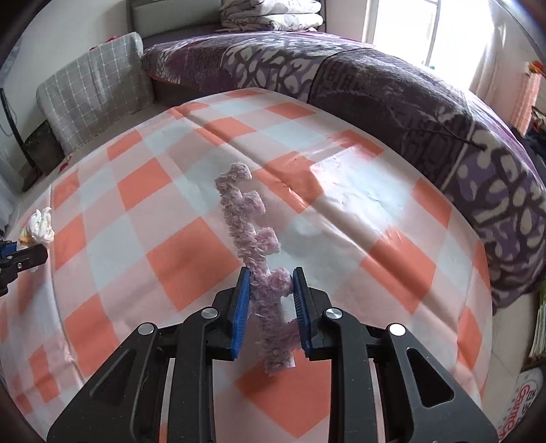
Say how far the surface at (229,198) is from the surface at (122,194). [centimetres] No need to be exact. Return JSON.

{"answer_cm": 13}

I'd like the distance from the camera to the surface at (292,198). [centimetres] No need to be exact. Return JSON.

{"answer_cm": 16}

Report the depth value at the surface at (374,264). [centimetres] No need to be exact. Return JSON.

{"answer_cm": 13}

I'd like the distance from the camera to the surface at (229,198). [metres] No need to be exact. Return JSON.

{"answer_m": 0.14}

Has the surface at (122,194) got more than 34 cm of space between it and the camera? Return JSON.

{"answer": false}

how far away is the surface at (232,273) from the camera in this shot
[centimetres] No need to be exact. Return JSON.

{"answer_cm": 14}

